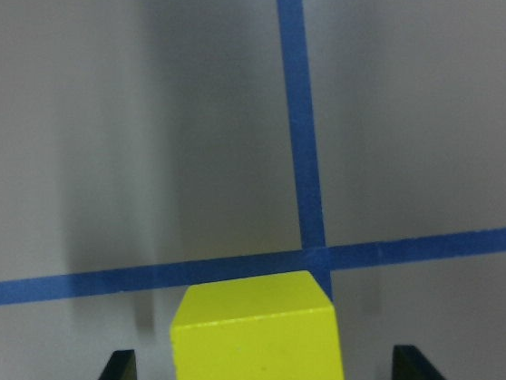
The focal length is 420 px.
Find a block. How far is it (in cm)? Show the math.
Location: (255, 350)
Edges: (174, 365), (339, 344)
Size in pixels = sqrt((339 - 174)^2 + (365 - 344)^2) = 166 px
Real size ≈ 4.9 cm
Depth = focal length * real size / size in pixels = 420 * 4.9 / 166 = 12.4 cm
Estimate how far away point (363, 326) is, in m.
0.17
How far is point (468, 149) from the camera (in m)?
0.17
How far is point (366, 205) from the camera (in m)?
0.17
